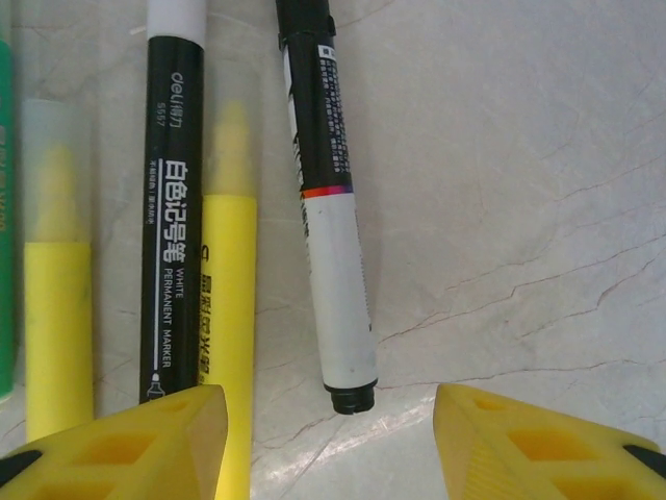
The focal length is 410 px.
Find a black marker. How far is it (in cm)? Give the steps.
Position in the image: (177, 21)
Endpoints: (143, 200), (201, 201)
Size in the image = √((201 - 143)² + (201 - 200)²) = 58 px
Real size ≈ 1.4 cm
Distance = focal length × real size / size in the image = 410 × 1.4 / 58 = 9.9 cm
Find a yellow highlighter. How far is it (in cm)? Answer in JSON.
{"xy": [56, 140], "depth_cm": 11.0}
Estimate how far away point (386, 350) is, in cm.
13.3
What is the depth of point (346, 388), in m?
0.115
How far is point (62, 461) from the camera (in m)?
0.061
